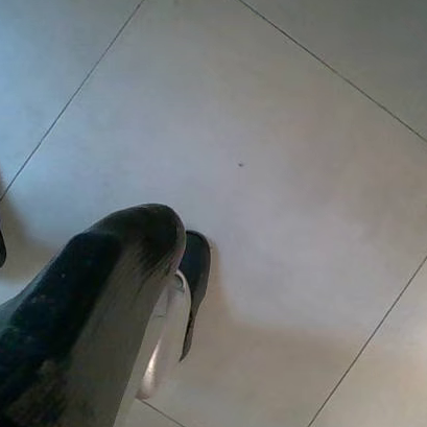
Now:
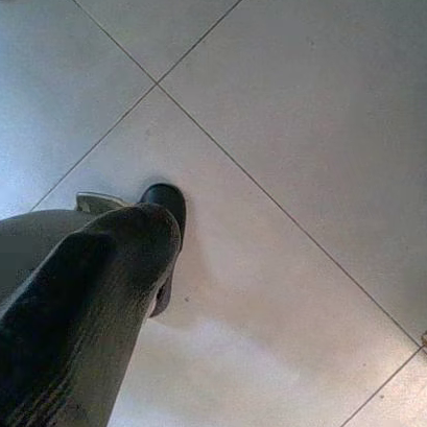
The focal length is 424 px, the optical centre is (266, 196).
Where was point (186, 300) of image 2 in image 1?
[240, 165]
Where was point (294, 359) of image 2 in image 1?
[357, 212]
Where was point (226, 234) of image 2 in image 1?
[268, 94]
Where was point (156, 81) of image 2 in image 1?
out of view
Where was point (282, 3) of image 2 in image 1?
out of view
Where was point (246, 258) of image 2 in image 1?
[292, 115]
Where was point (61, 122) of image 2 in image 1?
[90, 5]
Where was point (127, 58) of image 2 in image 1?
out of view
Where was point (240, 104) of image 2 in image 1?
out of view
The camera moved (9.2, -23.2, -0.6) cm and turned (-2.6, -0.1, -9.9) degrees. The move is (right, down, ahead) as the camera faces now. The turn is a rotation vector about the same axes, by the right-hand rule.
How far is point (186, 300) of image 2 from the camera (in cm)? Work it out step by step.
Same point in image 1: (240, 165)
Lens distortion: small
With the camera's turn undone = (240, 165) rotated by (2.6, 0.1, 9.9) degrees = (248, 142)
Parallax in y = 142 - 300 = -158 px
Pixels from centre = 142 - 196 = -54 px
Depth = (focal length * move down - pixels from centre * move ahead) / parallax = (424 * (-23.2) - (-54) * (-0.6)) / (-158) = (-9836.8 - 32.4) / (-158) = -9869.2 / (-158) = 62.5 cm
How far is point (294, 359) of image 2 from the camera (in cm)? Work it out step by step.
Same point in image 1: (357, 212)
Lens distortion: small
With the camera's turn undone = (357, 212) rotated by (2.6, 0.1, 9.9) degrees = (355, 208)
Parallax in y = 208 - 359 = -151 px
Pixels from centre = 208 - 196 = 12 px
Depth = (focal length * move down - pixels from centre * move ahead) / parallax = (424 * (-23.2) - 12 * (-0.6)) / (-151) = (-9836.8 - (-7.2)) / (-151) = -9829.6 / (-151) = 65.1 cm
